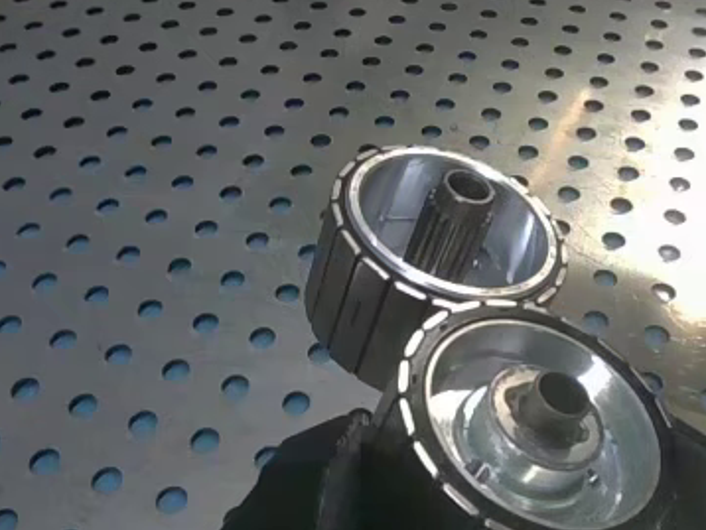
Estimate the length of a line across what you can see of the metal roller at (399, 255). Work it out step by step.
Actual size ≈ 4.4 cm
Opposite edges: (306, 304), (525, 190)
Apparent size = sqrt((525 - 306)^2 + (304 - 190)^2) = 247 px
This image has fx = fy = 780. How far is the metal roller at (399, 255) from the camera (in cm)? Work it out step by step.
Depth = focal length * actual size / apparent size = 780 * 4.4 / 247 = 13.9 cm
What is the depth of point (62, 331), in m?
0.20
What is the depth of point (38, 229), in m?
0.22
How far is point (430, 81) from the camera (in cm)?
26.6
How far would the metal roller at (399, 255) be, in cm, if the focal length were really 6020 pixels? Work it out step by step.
Depth = focal length * actual size / apparent size = 6020 * 4.4 / 247 = 107.2 cm
